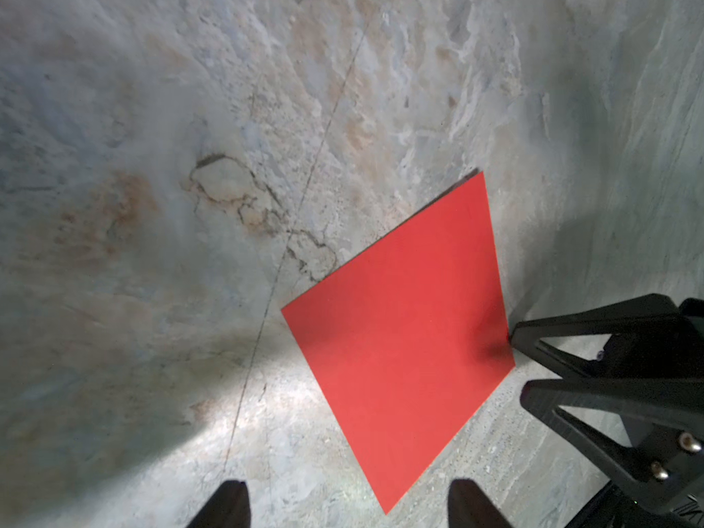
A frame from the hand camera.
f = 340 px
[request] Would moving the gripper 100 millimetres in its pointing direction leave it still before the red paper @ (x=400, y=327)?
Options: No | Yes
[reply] No
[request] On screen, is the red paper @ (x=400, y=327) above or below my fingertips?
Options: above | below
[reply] above
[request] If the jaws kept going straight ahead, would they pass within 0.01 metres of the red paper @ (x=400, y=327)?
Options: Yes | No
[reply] No
